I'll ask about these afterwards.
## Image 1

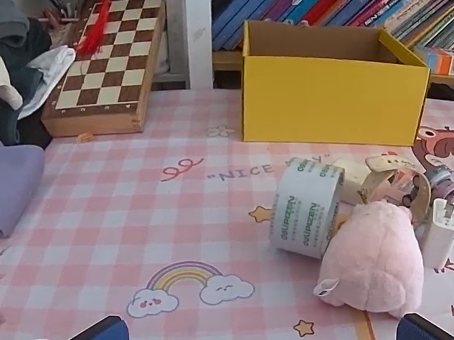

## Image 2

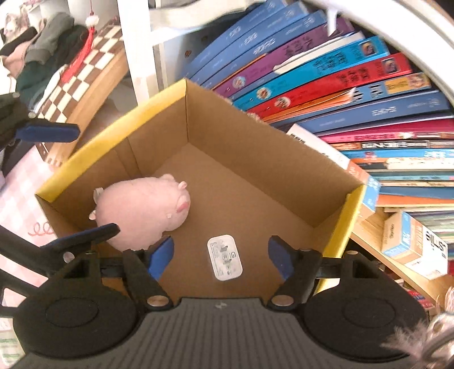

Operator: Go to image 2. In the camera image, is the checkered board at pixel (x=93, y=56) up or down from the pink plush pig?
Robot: up
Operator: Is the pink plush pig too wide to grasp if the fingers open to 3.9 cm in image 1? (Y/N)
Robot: Y
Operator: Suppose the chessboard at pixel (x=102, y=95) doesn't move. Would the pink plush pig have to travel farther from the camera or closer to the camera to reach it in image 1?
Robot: farther
